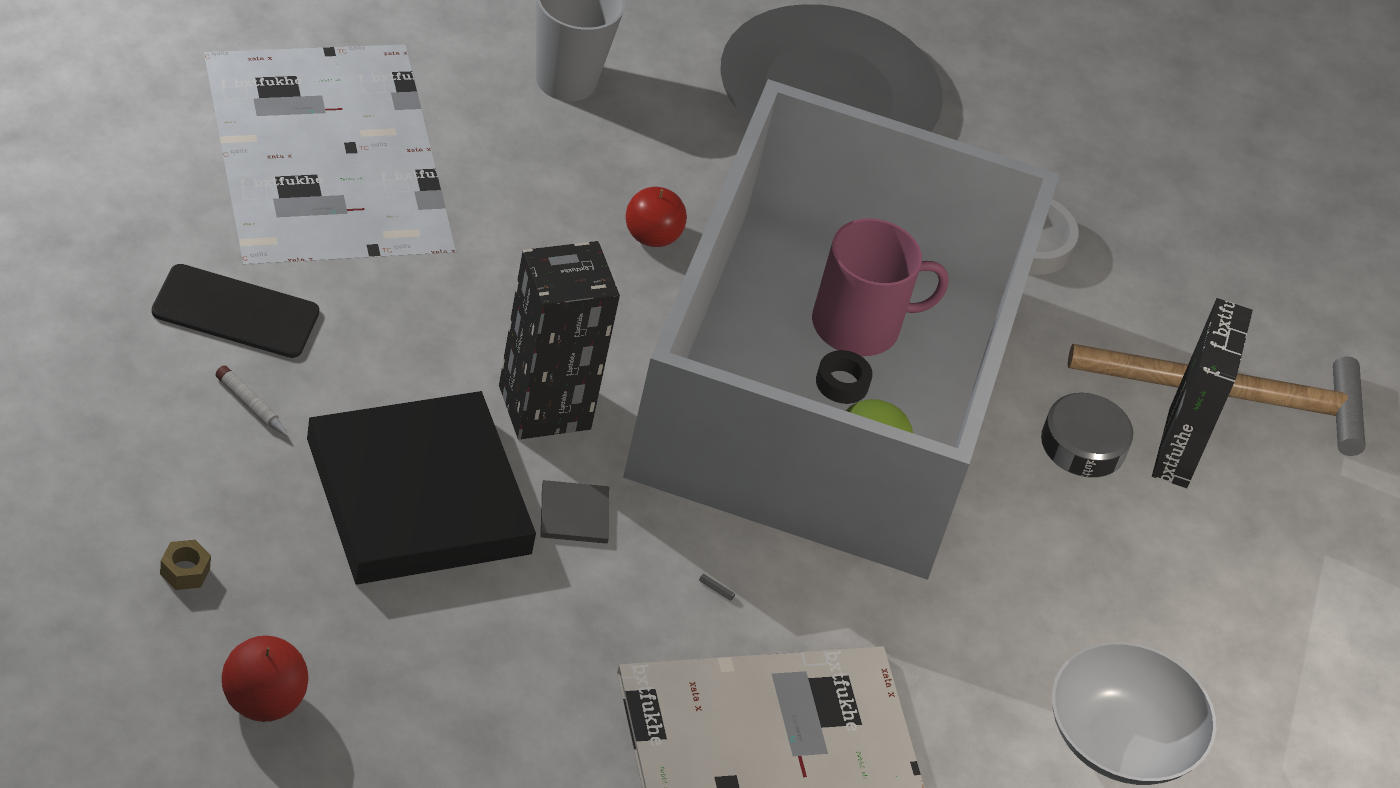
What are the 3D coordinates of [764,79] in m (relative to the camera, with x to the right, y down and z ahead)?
(0.068, -0.333, 3.298)

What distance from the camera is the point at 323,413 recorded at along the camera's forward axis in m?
2.905

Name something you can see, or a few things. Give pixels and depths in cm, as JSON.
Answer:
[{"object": "can", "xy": [1087, 435], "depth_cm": 299.8}]

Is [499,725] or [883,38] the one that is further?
[883,38]

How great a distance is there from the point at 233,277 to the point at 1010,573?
0.796m

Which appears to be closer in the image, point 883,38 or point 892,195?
point 892,195

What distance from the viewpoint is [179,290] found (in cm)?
296.4

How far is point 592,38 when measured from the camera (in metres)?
3.155

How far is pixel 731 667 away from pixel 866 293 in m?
0.427

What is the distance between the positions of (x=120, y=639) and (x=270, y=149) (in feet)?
2.043

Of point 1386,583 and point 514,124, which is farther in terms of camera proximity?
point 514,124

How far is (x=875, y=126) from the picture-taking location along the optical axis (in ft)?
9.971

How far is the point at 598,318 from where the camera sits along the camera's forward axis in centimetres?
282.0

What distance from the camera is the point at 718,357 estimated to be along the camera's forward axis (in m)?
3.029

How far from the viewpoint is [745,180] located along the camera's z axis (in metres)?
3.009

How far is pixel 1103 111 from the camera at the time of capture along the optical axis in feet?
11.024

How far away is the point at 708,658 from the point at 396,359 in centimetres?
44.2

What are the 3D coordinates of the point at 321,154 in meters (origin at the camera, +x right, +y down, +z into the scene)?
(-0.380, -0.240, 3.124)
